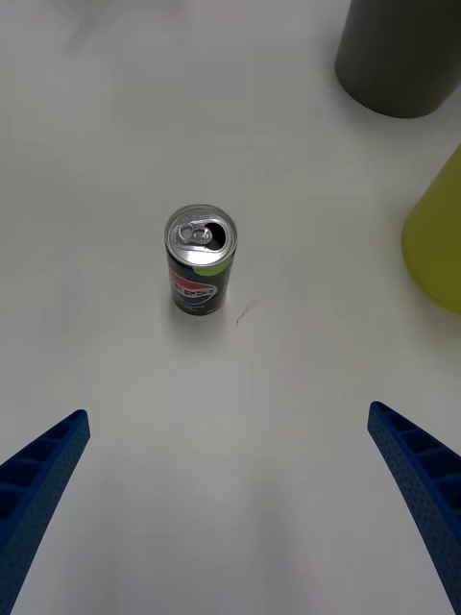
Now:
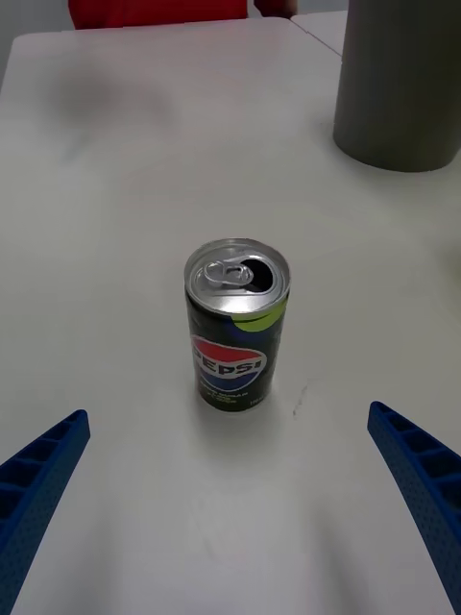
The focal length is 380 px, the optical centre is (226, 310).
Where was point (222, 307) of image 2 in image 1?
[188, 258]
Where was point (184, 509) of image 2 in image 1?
[154, 374]
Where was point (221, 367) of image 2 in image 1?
[186, 291]
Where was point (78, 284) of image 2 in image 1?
[85, 198]
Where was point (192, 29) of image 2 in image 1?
out of view
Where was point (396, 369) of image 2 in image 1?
[318, 300]
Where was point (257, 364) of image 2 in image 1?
[211, 291]
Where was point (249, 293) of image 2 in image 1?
[207, 250]
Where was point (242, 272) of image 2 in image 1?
[204, 233]
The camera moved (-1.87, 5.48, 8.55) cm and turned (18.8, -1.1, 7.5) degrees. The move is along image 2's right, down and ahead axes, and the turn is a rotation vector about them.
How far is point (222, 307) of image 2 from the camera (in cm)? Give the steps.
Match in image 1: (188, 258)
Lens distortion: small
Corrected for the turn = (188, 258) rotated by (-18.8, 1.1, -7.5) degrees = (197, 389)
Parallax in y = 389 − 307 = 82 px
Pixels from centre = 389 − 310 = 79 px
Depth = (focal length × move down − pixels from centre × move ahead) ÷ parallax = (380 × 5.48 − 79 × 8.55) ÷ 82 = (2082.4 − 675.45) ÷ 82 = 1406.95 ÷ 82 = 17.2 cm
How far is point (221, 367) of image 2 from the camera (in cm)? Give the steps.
Match in image 1: (186, 291)
Lens distortion: small
Corrected for the turn = (186, 291) rotated by (-18.8, 1.1, -7.5) degrees = (198, 423)
Parallax in y = 423 − 367 = 56 px
Pixels from centre = 423 − 310 = 113 px
Depth = (focal length × move down − pixels from centre × move ahead) ÷ parallax = (380 × 5.48 − 113 × 8.55) ÷ 56 = (2082.4 − 966.15) ÷ 56 = 1116.25 ÷ 56 = 19.9 cm
